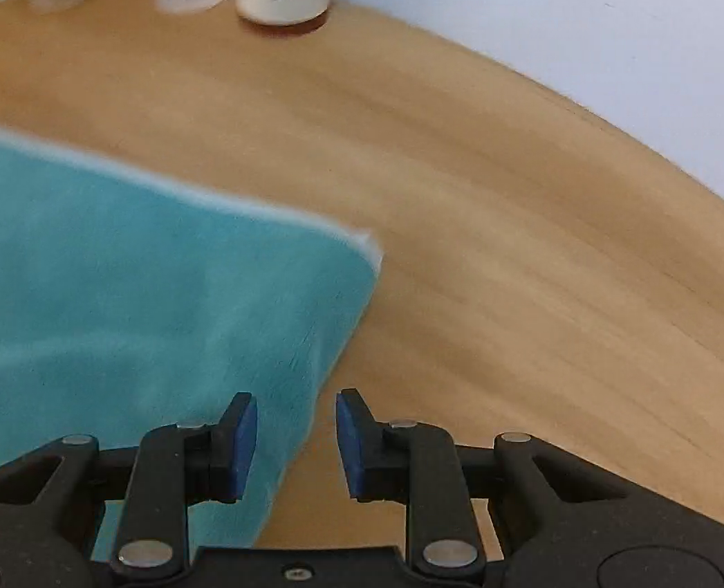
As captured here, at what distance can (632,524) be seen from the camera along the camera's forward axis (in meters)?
0.060

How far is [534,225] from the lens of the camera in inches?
10.68

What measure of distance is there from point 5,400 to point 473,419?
0.211m

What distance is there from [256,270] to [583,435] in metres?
0.171

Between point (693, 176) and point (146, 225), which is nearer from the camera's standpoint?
point (146, 225)

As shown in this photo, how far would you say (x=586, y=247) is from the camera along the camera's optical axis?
0.269 meters

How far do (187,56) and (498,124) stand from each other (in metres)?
0.215

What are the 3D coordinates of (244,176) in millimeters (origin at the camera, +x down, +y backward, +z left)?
(-63, -263, 63)

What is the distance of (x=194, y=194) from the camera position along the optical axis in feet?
0.824

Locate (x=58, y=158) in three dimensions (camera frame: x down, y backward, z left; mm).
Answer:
(-81, -254, 178)

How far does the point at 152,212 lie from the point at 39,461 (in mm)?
193

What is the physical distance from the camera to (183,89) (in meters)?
0.292

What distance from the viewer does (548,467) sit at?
8.3 cm

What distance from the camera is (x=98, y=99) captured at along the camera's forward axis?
28.1cm

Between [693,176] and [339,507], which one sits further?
[693,176]

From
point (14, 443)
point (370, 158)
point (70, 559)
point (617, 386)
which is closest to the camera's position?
point (70, 559)

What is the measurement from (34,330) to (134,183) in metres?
0.097

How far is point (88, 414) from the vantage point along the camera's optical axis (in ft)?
0.623

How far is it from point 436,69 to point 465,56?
0.108ft

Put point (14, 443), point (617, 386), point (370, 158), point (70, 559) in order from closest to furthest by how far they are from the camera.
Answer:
point (70, 559) < point (14, 443) < point (617, 386) < point (370, 158)

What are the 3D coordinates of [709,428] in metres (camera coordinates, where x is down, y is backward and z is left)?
(0.074, -0.225, -0.194)

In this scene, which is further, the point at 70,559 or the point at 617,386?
the point at 617,386

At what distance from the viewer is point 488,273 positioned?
9.95 inches
